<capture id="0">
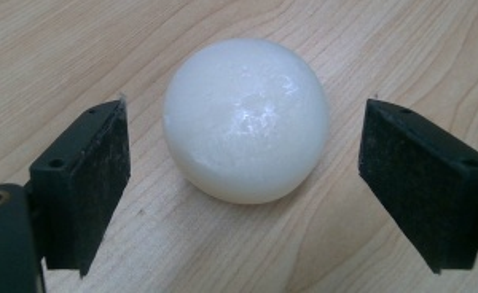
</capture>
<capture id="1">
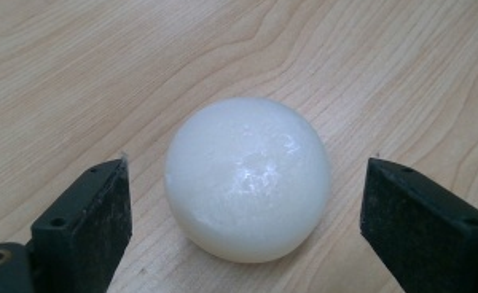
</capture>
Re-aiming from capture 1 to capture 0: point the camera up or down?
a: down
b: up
a: down
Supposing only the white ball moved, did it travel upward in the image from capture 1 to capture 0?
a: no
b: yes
b: yes
